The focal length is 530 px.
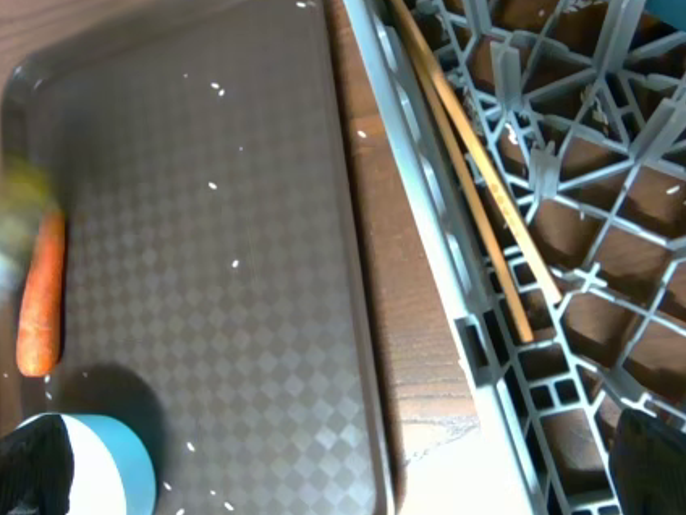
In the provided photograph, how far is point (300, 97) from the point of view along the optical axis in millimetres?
361

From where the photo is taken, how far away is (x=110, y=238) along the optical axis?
1.345 ft

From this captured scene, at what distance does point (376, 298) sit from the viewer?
33.5 centimetres

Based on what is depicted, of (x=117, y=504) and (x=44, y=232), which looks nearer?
(x=117, y=504)

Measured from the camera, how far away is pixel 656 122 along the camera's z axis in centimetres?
22.8

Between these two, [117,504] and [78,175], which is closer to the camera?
[117,504]

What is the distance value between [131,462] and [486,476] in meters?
0.236

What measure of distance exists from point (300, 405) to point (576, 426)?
0.551 feet

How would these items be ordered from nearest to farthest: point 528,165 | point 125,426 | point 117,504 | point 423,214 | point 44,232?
1. point 423,214
2. point 528,165
3. point 117,504
4. point 125,426
5. point 44,232

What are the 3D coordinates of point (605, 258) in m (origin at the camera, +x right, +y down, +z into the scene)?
(0.145, 0.001, 0.289)

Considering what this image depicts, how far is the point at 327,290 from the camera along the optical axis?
1.130ft

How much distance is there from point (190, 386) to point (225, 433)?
0.043 m

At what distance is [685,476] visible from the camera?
0.070 metres

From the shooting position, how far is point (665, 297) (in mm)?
279

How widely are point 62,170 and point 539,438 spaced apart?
0.408 meters

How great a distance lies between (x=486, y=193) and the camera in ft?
0.993

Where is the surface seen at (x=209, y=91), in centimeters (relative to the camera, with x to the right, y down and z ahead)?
(-9.8, -12.2, 38.7)

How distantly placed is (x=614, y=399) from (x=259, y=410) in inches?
8.56

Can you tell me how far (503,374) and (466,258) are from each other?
6.2cm

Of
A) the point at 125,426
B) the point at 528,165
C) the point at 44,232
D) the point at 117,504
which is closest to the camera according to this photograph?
the point at 528,165

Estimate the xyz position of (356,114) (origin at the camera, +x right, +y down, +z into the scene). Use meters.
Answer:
(0.009, -0.095, 0.349)

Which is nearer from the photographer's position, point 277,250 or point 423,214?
point 423,214

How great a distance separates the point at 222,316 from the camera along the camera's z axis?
1.217ft
